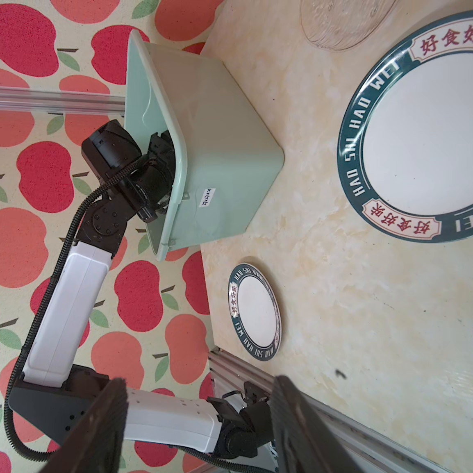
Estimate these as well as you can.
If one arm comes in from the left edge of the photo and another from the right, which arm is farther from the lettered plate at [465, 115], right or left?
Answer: Left.
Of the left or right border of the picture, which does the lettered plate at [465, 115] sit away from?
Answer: Left.
